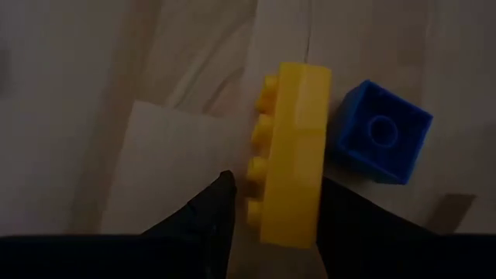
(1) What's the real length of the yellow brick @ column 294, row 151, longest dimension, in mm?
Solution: approx. 64 mm
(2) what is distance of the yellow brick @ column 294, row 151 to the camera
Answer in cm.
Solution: approx. 8.8 cm
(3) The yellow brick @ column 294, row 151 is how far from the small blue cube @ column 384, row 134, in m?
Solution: approx. 0.044 m
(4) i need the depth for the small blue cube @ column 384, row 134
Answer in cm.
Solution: approx. 10.4 cm
